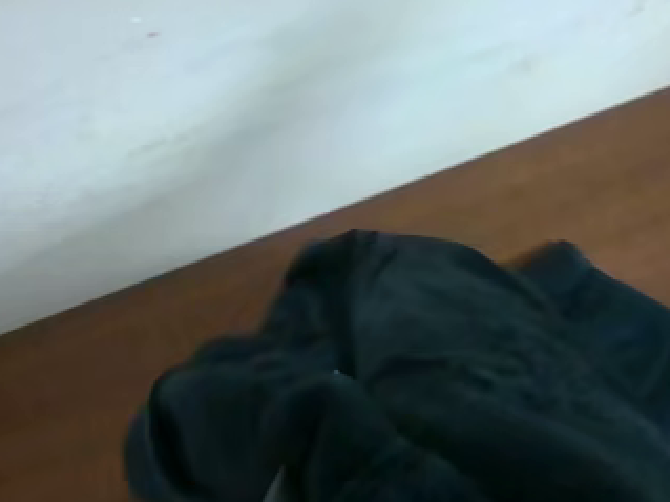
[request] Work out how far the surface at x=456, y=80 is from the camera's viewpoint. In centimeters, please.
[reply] About 47.7 cm.
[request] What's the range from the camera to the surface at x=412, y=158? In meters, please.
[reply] The depth is 0.539 m.
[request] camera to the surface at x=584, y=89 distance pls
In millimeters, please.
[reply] Estimated at 550 mm.
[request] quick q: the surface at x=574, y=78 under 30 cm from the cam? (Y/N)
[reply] N
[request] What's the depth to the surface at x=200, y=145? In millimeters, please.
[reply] 433 mm, roughly.
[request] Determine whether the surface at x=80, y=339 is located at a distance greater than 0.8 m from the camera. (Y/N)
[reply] N
